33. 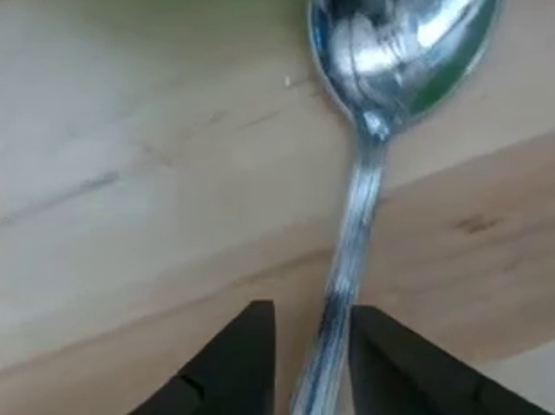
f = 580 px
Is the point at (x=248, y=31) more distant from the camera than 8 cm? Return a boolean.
true
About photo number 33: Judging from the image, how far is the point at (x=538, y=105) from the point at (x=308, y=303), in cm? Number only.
6.7
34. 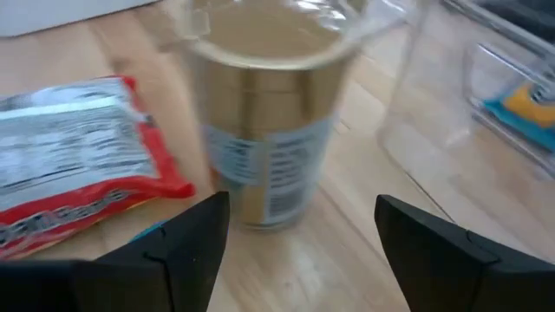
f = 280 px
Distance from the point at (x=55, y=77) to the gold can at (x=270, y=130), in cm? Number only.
23.7
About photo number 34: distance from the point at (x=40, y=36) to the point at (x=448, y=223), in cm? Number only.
35.4
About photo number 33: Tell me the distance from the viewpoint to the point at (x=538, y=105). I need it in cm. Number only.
13.1
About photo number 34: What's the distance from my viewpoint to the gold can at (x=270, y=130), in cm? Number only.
8.9
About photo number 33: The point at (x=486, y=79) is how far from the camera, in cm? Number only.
13.0
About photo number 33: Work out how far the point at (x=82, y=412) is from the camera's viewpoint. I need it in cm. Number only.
12.2
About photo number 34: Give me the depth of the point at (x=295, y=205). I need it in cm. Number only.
14.2
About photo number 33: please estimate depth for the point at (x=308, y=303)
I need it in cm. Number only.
12.6
